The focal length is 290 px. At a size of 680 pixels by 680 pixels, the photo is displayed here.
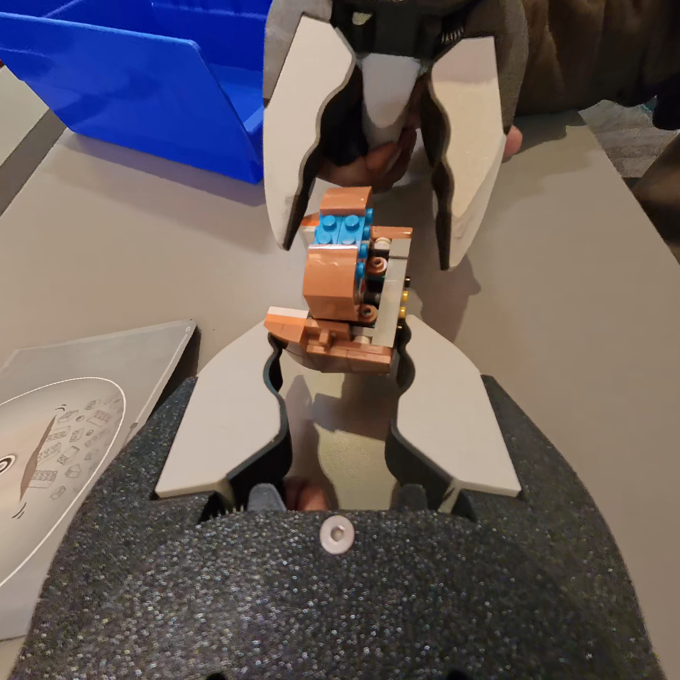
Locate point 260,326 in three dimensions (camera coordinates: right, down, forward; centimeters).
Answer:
(-3.3, -0.6, 11.7)

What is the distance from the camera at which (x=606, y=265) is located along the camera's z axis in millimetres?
204

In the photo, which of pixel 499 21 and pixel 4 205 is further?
pixel 4 205

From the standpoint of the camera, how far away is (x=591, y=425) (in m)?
0.158

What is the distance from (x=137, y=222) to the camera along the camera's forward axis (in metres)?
0.259

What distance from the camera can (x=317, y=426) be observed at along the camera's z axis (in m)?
0.168

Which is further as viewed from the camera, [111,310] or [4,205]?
[4,205]

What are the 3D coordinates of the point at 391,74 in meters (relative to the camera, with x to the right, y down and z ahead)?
(0.026, -0.132, 0.142)

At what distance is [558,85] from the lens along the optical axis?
243mm

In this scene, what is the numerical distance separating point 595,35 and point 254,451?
36.4cm

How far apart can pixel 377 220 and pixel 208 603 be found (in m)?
0.246

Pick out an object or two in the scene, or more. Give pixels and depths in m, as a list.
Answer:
- grey table [551,368]: 0.174 m
- instruction booklet [92,404]: 0.152 m
- blue plastic bin [129,92]: 0.234 m

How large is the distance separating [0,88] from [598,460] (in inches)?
30.87

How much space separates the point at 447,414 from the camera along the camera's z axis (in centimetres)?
7.7

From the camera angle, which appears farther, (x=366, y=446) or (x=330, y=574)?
(x=366, y=446)

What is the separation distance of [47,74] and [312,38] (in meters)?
0.317

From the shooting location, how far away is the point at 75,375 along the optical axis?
0.174 meters

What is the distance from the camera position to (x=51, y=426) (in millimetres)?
143
